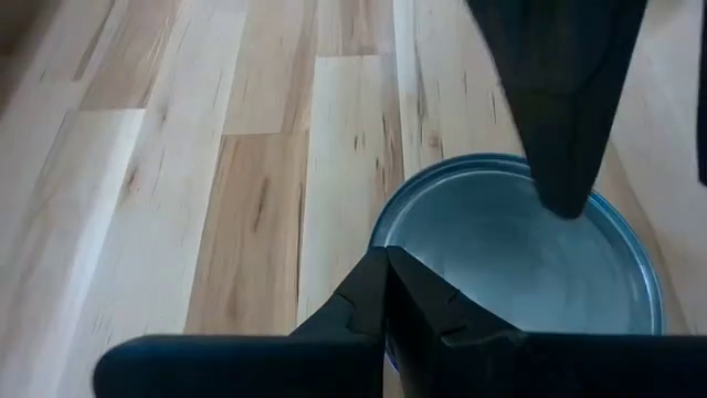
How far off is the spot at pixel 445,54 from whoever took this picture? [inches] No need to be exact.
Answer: Roughly 7 inches
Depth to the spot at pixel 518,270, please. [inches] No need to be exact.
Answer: Roughly 5 inches
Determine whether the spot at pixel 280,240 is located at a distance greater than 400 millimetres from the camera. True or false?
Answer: False
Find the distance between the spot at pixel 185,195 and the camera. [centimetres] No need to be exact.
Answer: Roughly 16 centimetres
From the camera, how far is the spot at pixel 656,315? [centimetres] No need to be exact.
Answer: Roughly 10 centimetres
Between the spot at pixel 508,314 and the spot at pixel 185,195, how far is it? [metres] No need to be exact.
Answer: Roughly 0.14 metres
